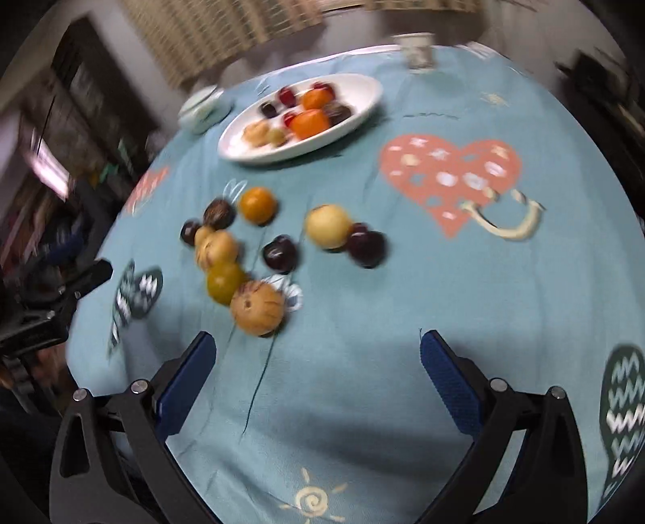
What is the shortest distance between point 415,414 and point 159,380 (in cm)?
14.2

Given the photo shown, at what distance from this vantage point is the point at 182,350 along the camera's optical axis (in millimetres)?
205

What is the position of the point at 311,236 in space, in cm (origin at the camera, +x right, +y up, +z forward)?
(-0.6, 2.1, 19.5)

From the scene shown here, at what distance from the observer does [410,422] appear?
0.411 feet

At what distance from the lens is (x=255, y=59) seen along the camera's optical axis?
0.88 meters

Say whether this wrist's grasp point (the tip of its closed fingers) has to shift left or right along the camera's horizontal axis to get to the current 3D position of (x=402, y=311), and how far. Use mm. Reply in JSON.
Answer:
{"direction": "right", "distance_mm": 57}

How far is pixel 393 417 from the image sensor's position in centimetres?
13.1

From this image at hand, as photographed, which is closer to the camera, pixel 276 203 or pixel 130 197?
pixel 276 203

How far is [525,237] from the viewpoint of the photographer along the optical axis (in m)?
0.15

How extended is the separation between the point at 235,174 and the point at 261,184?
6.5 cm

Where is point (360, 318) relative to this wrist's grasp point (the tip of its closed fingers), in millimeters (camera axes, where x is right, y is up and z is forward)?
(28, -3, 44)

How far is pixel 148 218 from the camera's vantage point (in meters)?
0.36

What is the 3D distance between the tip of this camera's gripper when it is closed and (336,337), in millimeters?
46

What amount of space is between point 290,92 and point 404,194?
29.9cm

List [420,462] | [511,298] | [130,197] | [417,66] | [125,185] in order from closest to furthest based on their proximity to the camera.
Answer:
[420,462], [511,298], [417,66], [130,197], [125,185]

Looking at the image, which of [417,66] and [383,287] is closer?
[383,287]

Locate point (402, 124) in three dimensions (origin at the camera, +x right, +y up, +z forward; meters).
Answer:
(0.104, 0.173, 0.262)

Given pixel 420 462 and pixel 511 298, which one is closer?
pixel 420 462

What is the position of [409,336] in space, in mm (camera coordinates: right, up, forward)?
(61, -49, 154)

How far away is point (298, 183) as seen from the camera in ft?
0.86

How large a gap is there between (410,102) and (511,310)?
30.5cm

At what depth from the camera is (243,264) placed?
9.19 inches

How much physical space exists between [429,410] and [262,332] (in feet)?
0.42

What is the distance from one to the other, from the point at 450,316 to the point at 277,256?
0.14m

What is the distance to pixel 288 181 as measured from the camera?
0.27 metres

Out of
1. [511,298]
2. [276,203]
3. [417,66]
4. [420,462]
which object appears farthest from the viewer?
[417,66]

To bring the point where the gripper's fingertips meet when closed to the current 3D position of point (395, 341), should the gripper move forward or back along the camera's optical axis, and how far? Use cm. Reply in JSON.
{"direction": "forward", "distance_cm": 2.7}
